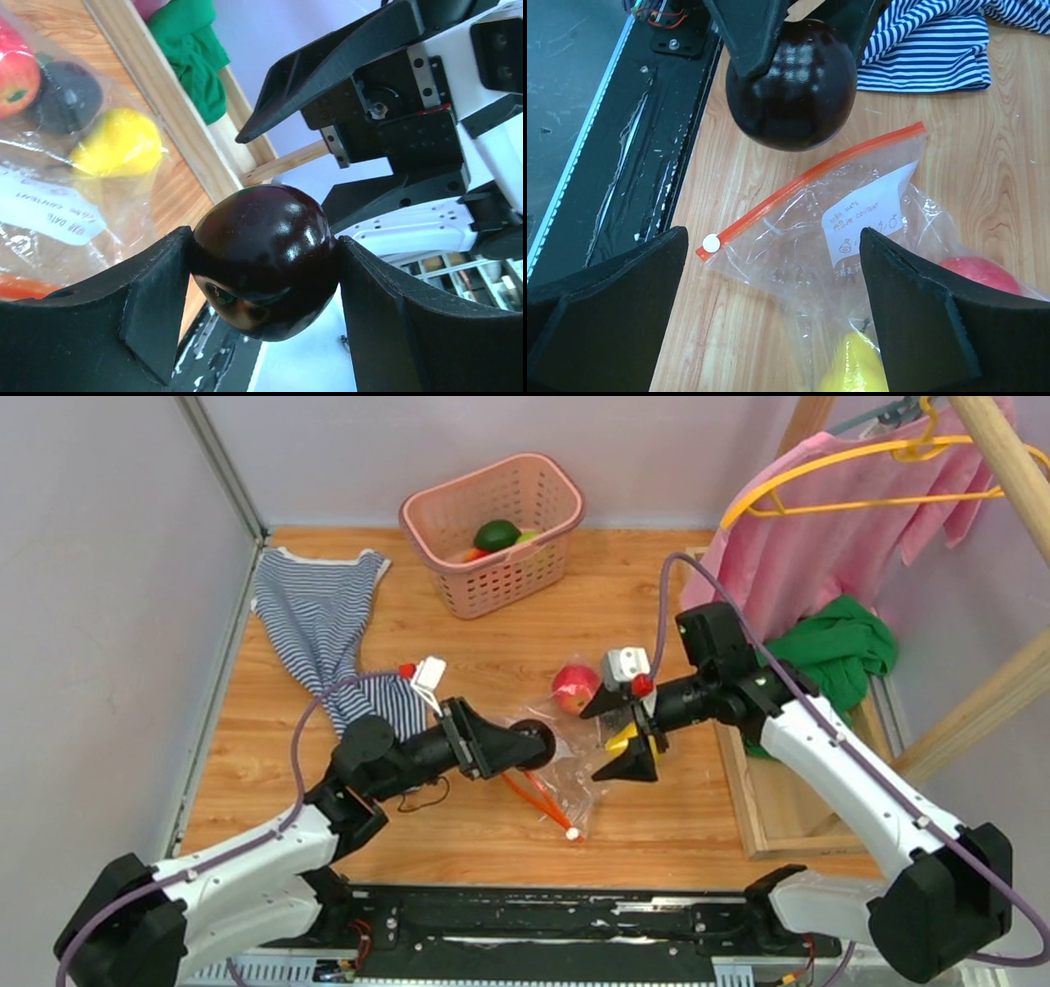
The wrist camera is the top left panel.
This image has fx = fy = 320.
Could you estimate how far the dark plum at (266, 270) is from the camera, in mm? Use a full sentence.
Seen from the camera, the dark plum at (266, 270) lies at a depth of 106 millimeters.
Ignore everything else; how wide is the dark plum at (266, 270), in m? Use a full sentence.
The real width of the dark plum at (266, 270) is roughly 0.055 meters.
